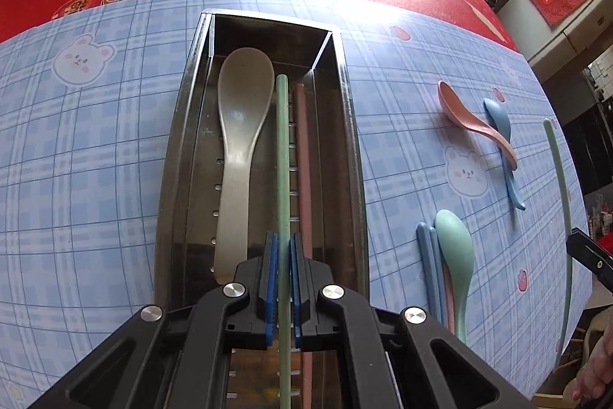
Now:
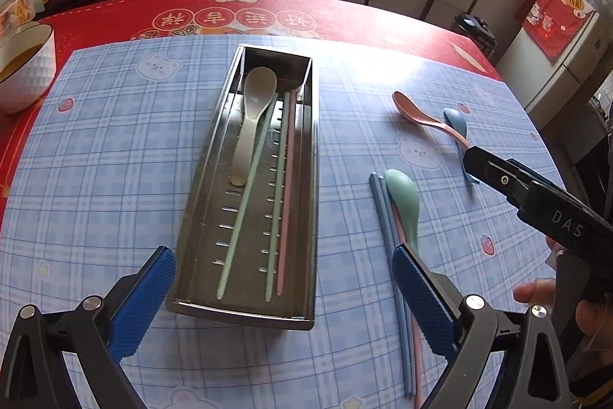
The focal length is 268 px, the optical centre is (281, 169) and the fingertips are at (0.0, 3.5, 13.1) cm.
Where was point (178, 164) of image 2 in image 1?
[125, 252]
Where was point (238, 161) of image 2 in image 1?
[225, 258]
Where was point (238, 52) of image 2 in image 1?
[203, 21]
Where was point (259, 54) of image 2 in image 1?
[238, 23]
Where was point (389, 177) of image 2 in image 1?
[442, 227]
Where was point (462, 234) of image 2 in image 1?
[503, 277]
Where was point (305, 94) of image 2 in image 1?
[315, 86]
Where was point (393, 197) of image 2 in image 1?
[445, 256]
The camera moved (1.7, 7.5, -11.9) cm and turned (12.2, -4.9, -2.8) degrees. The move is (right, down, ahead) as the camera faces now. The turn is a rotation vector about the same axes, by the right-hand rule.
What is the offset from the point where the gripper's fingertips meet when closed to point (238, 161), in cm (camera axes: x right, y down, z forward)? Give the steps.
Same point in image 1: (225, 258)
Lens distortion: small
Without the rotation = (225, 258) rotated by (-12.2, 4.9, 2.8) degrees = (238, 323)
Parallax in y = 323 - 161 = 162 px
Pixels from centre = 323 - 169 = 154 px
Depth = (focal length · move down - pixels from centre · move ahead) / parallax = (268 · 7.5 - 154 · (-11.9)) / 162 = (2010 - (-1832.6)) / 162 = 3842.6 / 162 = 23.7 cm
Right of the camera = (x - centre x) · depth / focal length = (238 - 281) · 23.7 / 268 = -3.8 cm
Down from the camera = (y - centre y) · depth / focal length = (161 - 169) · 23.7 / 268 = -0.7 cm
Offset = (right, down, depth) - fingertips = (-3.8, -0.7, 23.7) - (0.0, 3.5, 13.1) = (-3.8, -4.2, 10.6) cm
Is that point where the fingertips would close? no
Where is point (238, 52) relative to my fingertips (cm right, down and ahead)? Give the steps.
Same point in image 1: (203, 21)
Lens distortion: large, but it mostly cancels out here
Without the rotation = (203, 21) rotated by (-12.2, 4.9, 2.8) degrees = (238, 88)
Parallax in y = 88 - 52 = 36 px
Pixels from centre = 88 - 169 = -81 px
Depth = (focal length · move down - pixels from centre · move ahead) / parallax = (268 · 7.5 - (-81) · (-11.9)) / 36 = (2010 - 963.9) / 36 = 1046.1 / 36 = 29.1 cm
Right of the camera ≈ -5.1 cm
Down from the camera ≈ -13.8 cm
Offset = (right, down, depth) - fingertips = (-5.1, -13.8, 29.1) - (0.0, 3.5, 13.1) = (-5.1, -17.3, 16.0) cm
Is that point where the fingertips would close? no
